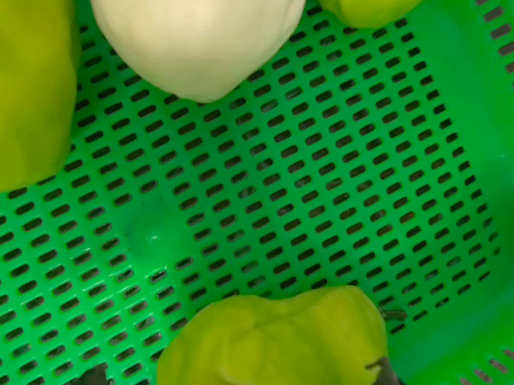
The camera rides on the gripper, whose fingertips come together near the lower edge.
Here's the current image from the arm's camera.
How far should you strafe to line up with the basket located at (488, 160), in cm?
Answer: For the basket located at (488, 160): 10.9 centimetres right.
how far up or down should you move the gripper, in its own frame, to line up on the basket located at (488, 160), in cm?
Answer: It's 3.0 centimetres up.
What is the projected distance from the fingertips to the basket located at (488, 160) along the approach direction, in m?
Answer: About 0.078 metres.
